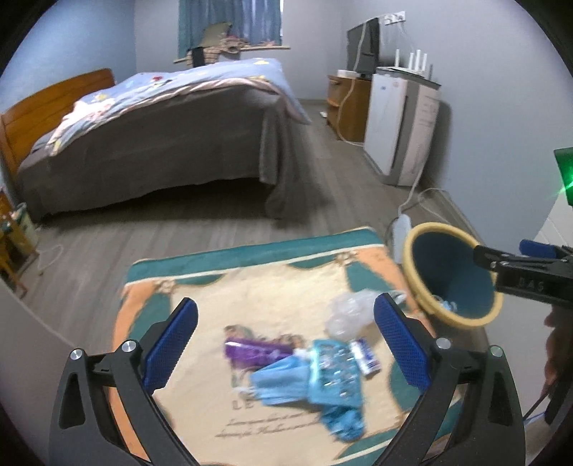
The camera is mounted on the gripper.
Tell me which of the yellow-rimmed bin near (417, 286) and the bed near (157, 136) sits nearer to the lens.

the yellow-rimmed bin

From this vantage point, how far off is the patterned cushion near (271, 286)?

351 mm

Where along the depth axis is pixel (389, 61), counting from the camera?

941 mm

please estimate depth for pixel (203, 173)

760 mm

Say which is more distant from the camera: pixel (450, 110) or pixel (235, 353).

pixel (450, 110)

